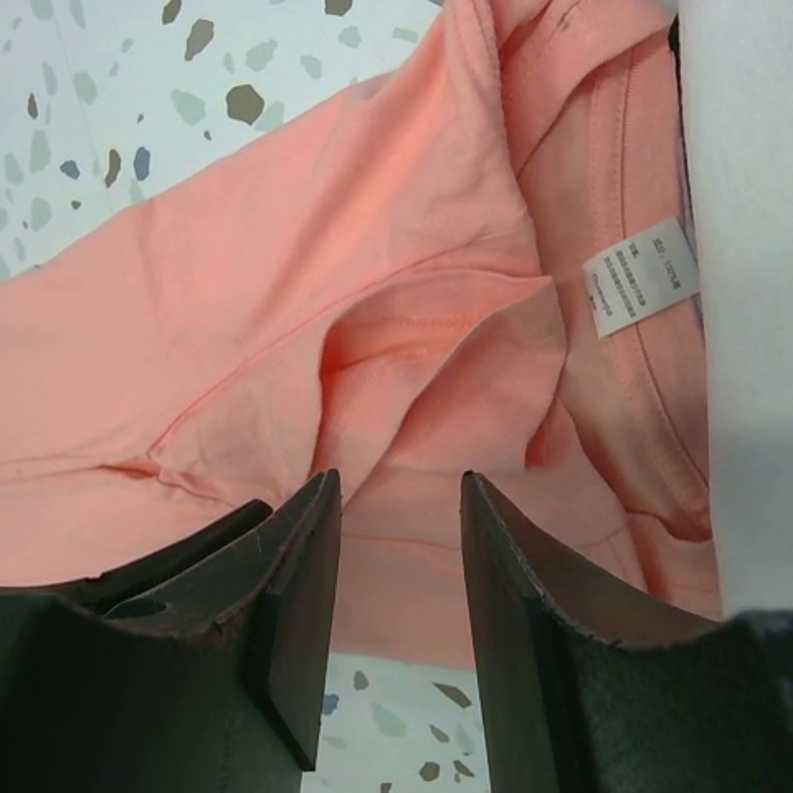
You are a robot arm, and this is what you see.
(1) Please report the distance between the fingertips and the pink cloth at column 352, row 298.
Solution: 4.4 inches
